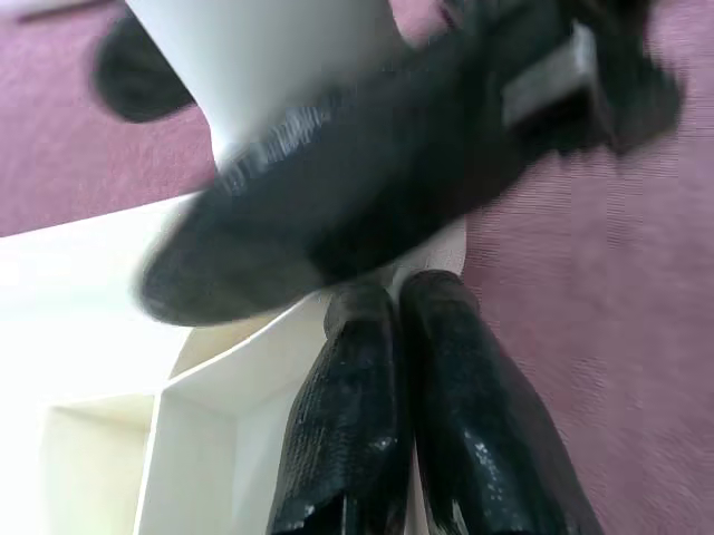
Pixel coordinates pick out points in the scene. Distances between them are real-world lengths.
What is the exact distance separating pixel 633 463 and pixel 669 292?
59 millimetres

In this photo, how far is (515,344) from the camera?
15.7 cm

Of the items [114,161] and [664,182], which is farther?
[114,161]

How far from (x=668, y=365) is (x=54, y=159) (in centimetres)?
36.2

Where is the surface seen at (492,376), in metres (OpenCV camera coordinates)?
(0.017, 0.014, 0.060)

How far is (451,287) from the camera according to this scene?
82 mm

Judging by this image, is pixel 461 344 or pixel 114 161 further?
pixel 114 161

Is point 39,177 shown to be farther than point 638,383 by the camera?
Yes

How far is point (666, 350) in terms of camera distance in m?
0.144

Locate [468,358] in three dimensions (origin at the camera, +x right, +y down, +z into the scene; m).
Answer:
(0.015, 0.012, 0.063)

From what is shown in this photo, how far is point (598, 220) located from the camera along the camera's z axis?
172mm

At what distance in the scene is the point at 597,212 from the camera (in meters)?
0.174

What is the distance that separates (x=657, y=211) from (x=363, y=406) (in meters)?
0.161

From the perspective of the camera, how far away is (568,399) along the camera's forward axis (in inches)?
5.67

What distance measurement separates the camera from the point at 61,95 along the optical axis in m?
0.340

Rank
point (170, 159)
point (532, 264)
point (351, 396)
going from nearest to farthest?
point (351, 396) → point (532, 264) → point (170, 159)

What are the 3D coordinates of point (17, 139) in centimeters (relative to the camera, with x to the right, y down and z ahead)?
(-25.8, -9.6, 33.2)

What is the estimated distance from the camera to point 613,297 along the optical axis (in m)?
0.157

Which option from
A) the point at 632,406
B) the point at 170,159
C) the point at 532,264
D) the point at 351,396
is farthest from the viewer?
the point at 170,159

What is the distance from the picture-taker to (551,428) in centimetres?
5.9

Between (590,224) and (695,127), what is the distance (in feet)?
0.206

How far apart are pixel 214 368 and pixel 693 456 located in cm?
13.6
